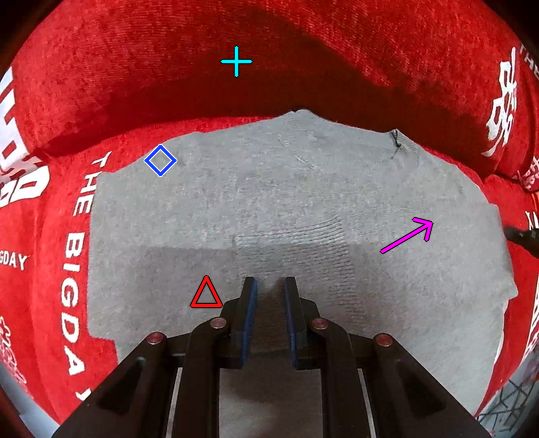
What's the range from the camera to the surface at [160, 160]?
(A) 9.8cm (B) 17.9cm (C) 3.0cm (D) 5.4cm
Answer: B
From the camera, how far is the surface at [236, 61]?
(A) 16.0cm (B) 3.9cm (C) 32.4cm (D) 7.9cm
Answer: A
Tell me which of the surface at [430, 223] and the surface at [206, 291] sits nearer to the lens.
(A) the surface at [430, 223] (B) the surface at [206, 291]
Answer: B
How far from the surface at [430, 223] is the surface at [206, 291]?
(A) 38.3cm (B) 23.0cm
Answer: B
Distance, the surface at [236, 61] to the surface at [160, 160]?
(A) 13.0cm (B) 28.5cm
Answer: A
